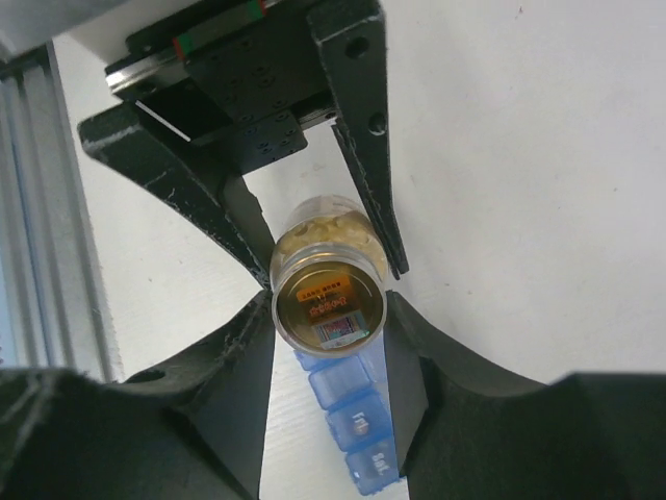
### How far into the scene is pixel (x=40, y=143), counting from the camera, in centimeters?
It's 38.1cm away.

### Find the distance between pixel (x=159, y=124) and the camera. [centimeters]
That's 13.6cm.

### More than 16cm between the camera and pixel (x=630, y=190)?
Yes.

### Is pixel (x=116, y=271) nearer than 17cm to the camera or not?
No.

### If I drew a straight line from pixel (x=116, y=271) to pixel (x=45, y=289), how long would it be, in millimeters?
I'd say 69mm.

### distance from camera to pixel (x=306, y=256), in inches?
Around 5.6in.

